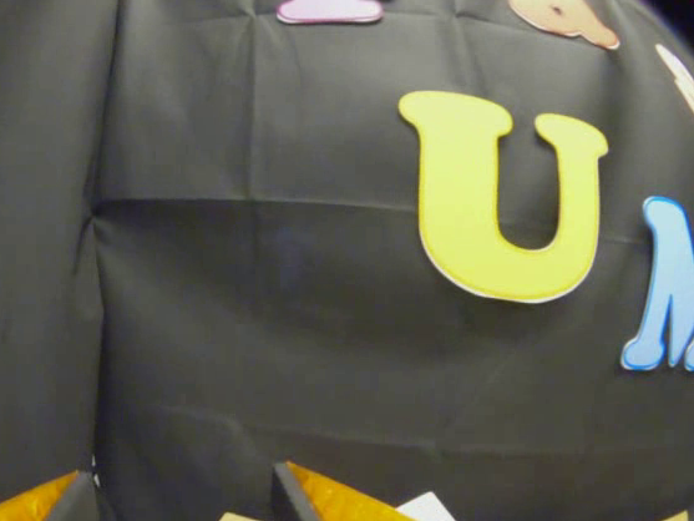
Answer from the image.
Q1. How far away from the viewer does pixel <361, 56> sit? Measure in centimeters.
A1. 56.2 centimeters.

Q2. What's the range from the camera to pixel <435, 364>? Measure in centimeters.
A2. 58.1 centimeters.

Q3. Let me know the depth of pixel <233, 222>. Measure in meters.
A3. 0.582 meters.

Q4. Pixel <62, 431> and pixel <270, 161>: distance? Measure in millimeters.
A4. 607 millimeters.

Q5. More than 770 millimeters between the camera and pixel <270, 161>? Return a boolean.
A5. False

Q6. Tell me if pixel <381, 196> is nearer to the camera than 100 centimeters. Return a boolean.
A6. True

